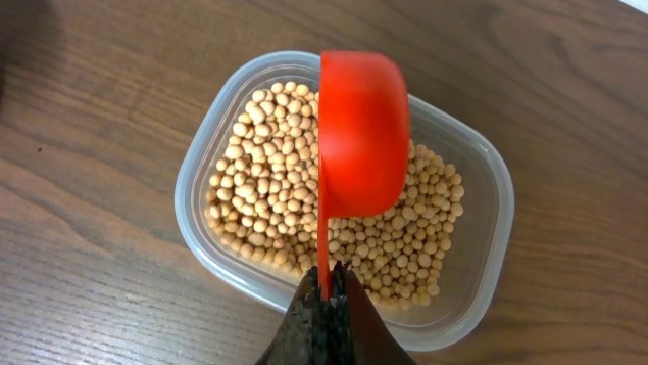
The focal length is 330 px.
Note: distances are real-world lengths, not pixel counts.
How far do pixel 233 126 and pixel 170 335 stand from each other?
0.136m

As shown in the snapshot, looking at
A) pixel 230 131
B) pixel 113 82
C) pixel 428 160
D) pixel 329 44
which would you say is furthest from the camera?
pixel 329 44

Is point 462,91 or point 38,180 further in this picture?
point 462,91

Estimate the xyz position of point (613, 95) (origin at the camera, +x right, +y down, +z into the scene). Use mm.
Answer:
(257, -77, 293)

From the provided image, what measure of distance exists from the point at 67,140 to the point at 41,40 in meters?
0.070

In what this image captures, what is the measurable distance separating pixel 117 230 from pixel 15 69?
0.400 ft

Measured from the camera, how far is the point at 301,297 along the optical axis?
0.084 metres

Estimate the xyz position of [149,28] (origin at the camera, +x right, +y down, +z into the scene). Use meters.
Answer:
(-0.121, -0.107, 0.225)

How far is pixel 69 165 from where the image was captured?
0.203 m

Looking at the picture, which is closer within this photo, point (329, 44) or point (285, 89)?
point (285, 89)

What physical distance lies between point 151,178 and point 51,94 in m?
0.083

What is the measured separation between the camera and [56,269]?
0.194m

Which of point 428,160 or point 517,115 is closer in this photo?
point 428,160

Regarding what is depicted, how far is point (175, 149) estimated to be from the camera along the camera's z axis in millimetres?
217

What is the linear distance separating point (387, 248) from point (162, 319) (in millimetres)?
143

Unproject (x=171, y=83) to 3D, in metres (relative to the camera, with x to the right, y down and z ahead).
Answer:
(-0.104, -0.067, 0.223)

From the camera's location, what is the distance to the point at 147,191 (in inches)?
8.26

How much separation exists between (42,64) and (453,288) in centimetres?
28.5

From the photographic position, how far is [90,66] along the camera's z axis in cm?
21.4

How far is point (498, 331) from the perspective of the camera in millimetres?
239

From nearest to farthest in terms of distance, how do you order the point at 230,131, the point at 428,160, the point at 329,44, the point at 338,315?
1. the point at 338,315
2. the point at 230,131
3. the point at 428,160
4. the point at 329,44

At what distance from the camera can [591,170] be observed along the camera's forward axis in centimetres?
27.6

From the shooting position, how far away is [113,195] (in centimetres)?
20.6
